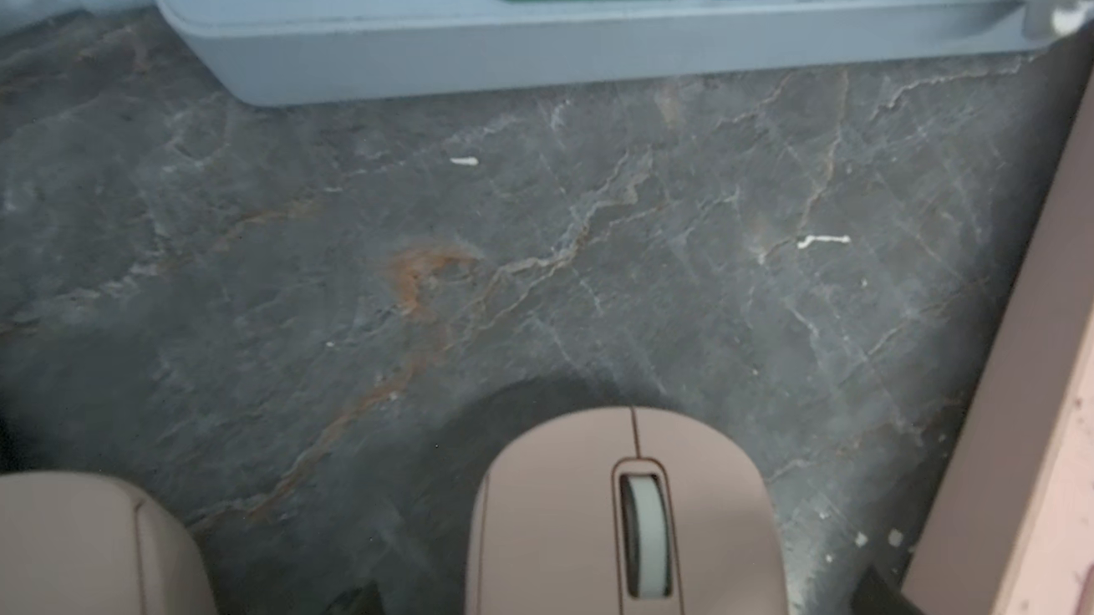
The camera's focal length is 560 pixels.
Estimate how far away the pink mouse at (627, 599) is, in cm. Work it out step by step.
Actual size ≈ 5.6 cm
Opposite edges: (466, 599), (786, 599)
Size in pixels = 786 - 466 = 320 px
Depth = focal length * actual size / size in pixels = 560 * 5.6 / 320 = 9.8 cm
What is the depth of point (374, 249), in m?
0.120
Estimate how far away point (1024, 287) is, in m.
0.152
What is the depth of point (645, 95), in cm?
14.2
